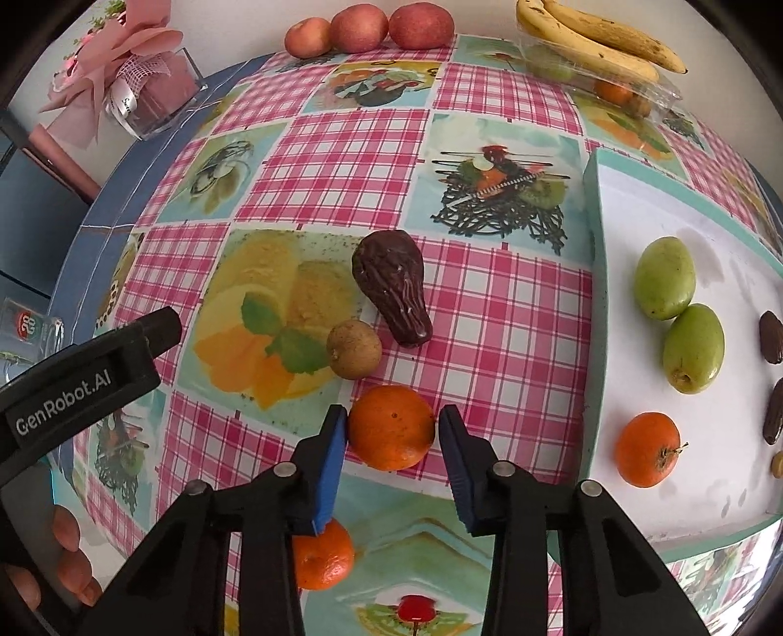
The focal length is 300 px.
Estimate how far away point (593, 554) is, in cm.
4.1
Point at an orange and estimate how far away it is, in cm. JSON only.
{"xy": [392, 427], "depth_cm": 10.6}
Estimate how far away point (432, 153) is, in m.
0.172
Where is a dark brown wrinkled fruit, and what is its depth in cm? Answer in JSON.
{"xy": [392, 289], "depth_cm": 12.2}
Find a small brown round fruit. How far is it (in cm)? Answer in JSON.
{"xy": [354, 349], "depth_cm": 12.3}
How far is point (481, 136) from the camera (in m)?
0.169
